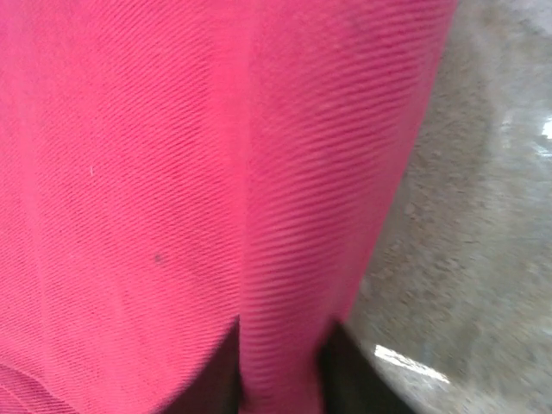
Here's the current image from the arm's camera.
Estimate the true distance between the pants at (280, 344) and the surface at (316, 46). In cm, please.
6.5 cm
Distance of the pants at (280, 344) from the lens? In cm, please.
7.6 cm
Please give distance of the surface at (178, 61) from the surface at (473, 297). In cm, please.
10.7 cm
